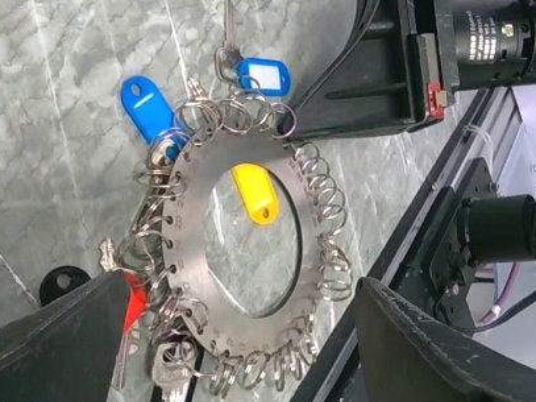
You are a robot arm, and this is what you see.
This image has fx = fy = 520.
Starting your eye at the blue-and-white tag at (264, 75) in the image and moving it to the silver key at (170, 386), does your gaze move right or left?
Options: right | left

left

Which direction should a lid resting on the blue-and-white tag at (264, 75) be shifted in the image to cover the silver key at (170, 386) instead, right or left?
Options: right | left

left

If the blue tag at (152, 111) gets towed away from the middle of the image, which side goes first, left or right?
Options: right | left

left

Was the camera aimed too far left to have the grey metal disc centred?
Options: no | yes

no

